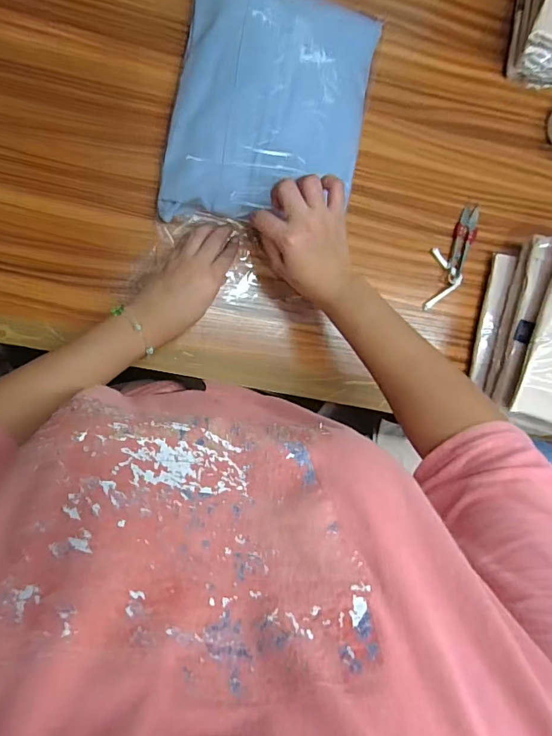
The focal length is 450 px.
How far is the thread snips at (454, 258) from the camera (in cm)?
53.7
